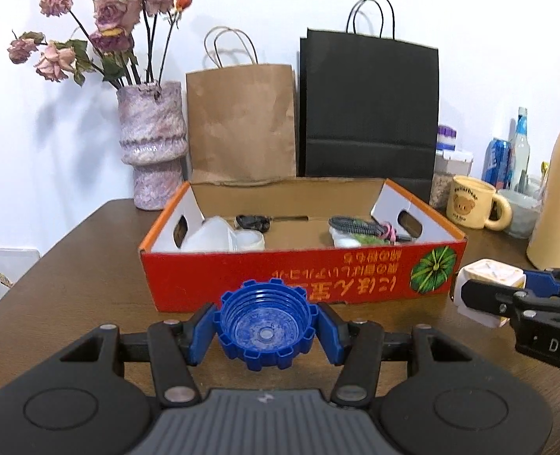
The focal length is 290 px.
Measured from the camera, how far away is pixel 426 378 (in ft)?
0.197

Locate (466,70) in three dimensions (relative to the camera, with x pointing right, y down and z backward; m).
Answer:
(0.457, -0.382, -0.528)

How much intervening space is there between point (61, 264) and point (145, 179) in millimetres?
230

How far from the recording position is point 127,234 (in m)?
0.434

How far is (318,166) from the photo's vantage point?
506 mm

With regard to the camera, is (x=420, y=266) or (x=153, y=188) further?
(x=153, y=188)

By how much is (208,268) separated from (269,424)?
8.22 inches

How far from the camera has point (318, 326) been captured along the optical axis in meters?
0.136

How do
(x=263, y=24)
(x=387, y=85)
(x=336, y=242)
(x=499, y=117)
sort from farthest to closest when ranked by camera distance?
(x=499, y=117) > (x=263, y=24) > (x=387, y=85) > (x=336, y=242)

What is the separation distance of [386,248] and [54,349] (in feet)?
1.098

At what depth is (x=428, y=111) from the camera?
464mm

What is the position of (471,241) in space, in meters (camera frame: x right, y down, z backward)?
(0.330, 0.021, -0.424)

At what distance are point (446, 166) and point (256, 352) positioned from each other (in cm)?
55.6

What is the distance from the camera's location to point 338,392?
0.197 feet

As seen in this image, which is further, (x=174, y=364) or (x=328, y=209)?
(x=328, y=209)

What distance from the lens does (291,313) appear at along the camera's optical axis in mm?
147

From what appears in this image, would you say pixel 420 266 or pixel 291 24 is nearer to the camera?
pixel 420 266

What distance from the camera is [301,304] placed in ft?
0.483

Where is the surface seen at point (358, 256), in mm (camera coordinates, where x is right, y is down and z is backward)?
(71, 26, -257)

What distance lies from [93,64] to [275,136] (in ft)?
1.211

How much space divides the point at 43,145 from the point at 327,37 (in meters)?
0.717

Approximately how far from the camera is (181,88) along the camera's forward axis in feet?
1.598

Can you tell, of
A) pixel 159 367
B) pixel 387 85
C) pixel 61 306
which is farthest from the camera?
pixel 387 85
